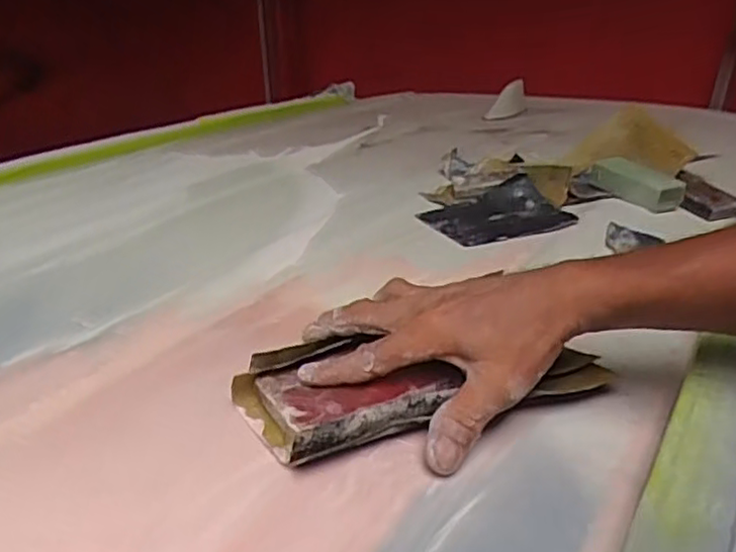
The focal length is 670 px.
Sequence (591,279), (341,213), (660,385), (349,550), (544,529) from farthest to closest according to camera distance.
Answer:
(341,213) > (660,385) > (591,279) > (544,529) > (349,550)

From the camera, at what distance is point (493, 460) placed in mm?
401

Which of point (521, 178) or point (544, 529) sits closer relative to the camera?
point (544, 529)

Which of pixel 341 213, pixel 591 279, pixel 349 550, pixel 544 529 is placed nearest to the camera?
pixel 349 550

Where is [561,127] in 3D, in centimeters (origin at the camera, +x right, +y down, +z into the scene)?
(35.6, -27.3, 125.0)

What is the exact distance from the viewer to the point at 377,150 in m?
1.11

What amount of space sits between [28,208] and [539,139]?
0.81m

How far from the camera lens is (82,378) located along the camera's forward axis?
1.535ft

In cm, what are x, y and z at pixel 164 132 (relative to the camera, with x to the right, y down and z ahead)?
(-36.6, -25.7, 120.1)

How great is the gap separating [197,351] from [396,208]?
0.36m

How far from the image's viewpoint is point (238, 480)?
0.38 meters

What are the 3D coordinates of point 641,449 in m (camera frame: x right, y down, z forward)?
(0.170, 0.108, 0.424)

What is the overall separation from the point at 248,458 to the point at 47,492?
111 millimetres

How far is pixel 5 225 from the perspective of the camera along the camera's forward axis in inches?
29.57

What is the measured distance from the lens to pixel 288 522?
345 mm

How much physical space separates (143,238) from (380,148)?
507mm

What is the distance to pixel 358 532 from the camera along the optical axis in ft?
1.12

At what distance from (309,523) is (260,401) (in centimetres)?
10.5

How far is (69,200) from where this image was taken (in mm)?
856

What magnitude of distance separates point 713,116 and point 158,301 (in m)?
1.25

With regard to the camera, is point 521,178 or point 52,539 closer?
point 52,539

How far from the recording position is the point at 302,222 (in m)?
0.75

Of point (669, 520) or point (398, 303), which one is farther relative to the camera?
point (398, 303)
